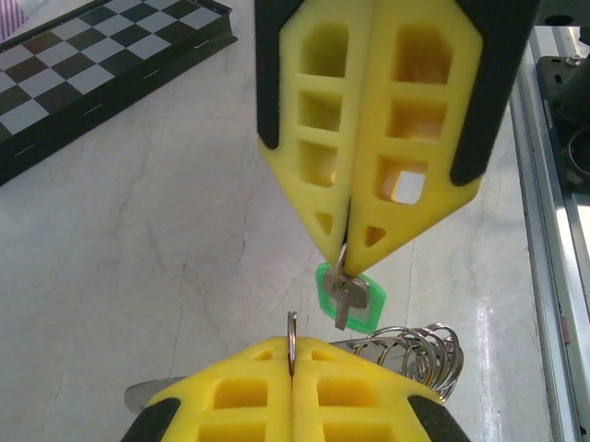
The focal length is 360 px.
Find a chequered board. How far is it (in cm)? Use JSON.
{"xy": [48, 71], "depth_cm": 41.5}
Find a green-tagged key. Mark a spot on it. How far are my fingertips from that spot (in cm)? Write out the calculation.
Where the fingertips would meet: at (292, 359), depth ≈ 9.3 cm
Green-tagged key: at (353, 301), depth ≈ 10.0 cm
Forward = object depth − fingertip depth = 10.0 − 9.3 = 0.7 cm
Right of the fingertips ≈ 1.7 cm
Down from the fingertips ≈ -1.3 cm
Total distance = √(forward² + right² + down²) = √(0.7² + 1.7² + (-1.3)²) = 2.3 cm
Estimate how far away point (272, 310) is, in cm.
28.3
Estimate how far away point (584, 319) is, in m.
0.263
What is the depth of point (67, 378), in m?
0.264
